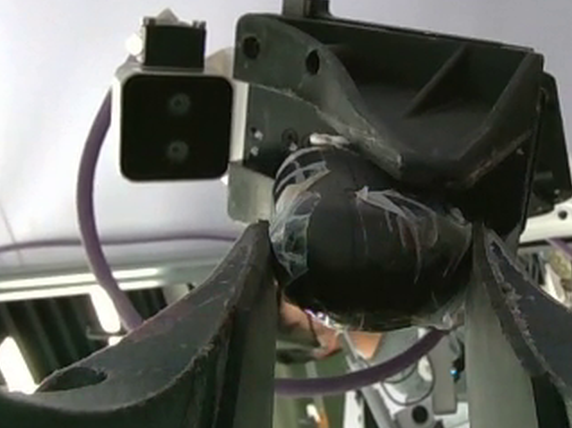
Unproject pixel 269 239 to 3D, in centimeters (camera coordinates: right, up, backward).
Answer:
(-0.3, -0.5, -13.5)

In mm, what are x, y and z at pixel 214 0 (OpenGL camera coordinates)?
(-76, 230, -760)

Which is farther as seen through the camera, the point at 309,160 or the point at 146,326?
the point at 309,160

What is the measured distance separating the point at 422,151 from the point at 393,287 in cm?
3.1

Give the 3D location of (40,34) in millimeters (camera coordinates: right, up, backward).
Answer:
(-268, 200, -810)

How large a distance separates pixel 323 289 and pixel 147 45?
0.534 feet

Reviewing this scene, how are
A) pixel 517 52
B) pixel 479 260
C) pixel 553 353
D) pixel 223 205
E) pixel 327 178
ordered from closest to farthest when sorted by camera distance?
pixel 553 353 → pixel 479 260 → pixel 327 178 → pixel 517 52 → pixel 223 205

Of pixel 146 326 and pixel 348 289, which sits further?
pixel 348 289

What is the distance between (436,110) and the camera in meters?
0.175

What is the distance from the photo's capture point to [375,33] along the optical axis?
0.694ft

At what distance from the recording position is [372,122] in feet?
0.526

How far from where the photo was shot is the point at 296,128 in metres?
0.238

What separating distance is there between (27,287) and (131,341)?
3.136 feet

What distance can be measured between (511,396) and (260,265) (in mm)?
51

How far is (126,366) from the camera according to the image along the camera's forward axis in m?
0.083

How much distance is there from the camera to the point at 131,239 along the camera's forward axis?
95.6 centimetres

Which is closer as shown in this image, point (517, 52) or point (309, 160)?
point (309, 160)

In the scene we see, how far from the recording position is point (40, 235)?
96.9 centimetres

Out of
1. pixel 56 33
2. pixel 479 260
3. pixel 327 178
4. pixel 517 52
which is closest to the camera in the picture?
pixel 479 260

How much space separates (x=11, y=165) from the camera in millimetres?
912

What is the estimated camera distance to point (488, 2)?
0.720 metres

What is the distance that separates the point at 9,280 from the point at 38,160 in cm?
18.2

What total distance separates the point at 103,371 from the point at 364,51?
0.506 ft
